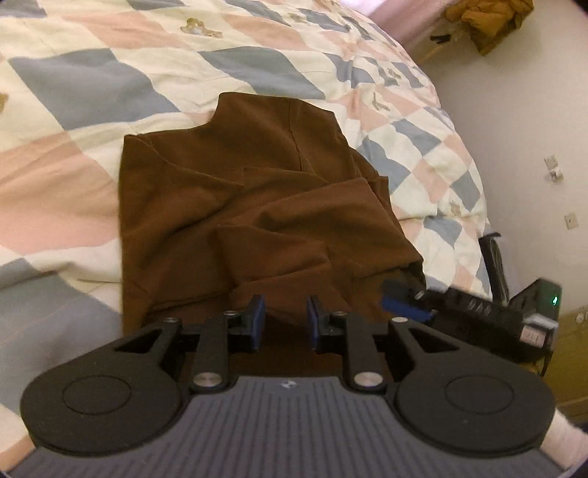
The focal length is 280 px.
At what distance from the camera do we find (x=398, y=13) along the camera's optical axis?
50.47 inches

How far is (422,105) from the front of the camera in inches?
29.11

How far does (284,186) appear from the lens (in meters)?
0.295

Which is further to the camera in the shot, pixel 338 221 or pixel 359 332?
pixel 338 221

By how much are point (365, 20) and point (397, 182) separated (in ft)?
3.000

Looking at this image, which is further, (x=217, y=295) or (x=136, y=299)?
(x=217, y=295)

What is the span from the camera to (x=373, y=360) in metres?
0.067

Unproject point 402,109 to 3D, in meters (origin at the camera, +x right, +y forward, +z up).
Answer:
(0.315, 0.669, 0.353)

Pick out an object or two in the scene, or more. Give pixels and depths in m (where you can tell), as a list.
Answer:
- mustard-coloured jacket [488, 22]
- checked quilt [92, 92]: 0.189 m

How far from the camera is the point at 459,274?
504 mm

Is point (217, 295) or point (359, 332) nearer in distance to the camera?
point (359, 332)

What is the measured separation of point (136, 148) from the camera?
0.678ft

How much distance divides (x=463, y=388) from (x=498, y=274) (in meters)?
0.878

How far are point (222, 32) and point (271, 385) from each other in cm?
47.9

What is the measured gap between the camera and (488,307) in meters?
0.177

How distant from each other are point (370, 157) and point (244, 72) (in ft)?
0.842

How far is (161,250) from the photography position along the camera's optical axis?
0.664 ft

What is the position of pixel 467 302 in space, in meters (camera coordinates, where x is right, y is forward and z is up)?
(0.148, 0.188, -0.056)
